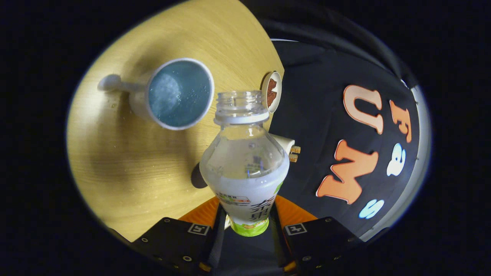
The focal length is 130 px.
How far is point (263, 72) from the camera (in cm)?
46.6
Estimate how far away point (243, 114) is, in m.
0.070
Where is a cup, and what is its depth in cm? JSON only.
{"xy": [171, 102], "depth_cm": 17.2}
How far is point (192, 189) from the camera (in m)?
0.314
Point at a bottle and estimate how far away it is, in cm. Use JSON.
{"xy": [244, 164], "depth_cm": 7.2}
